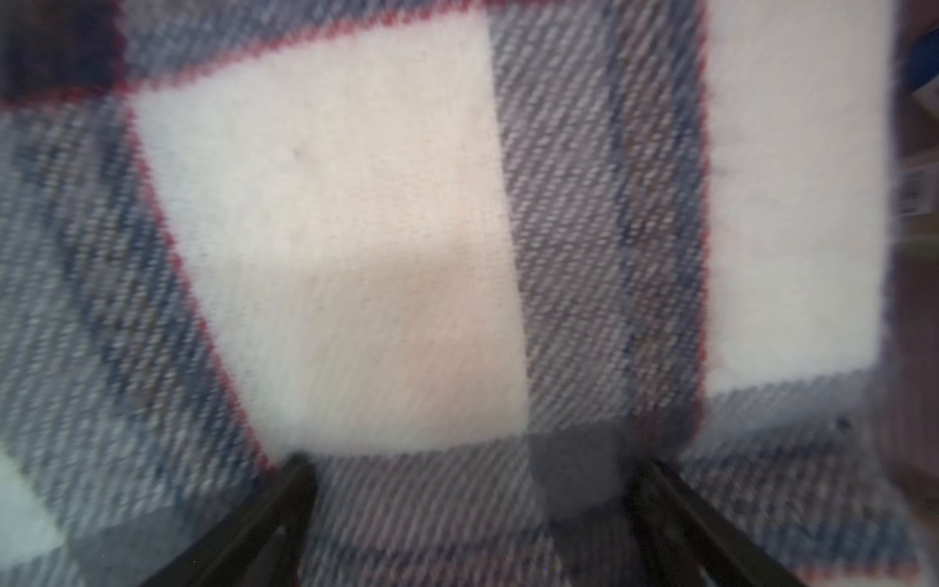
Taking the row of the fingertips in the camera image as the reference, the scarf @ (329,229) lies above it.
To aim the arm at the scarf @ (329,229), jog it 0.033 m left and 0.065 m up.
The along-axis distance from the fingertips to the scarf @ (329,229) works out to 0.011 m.
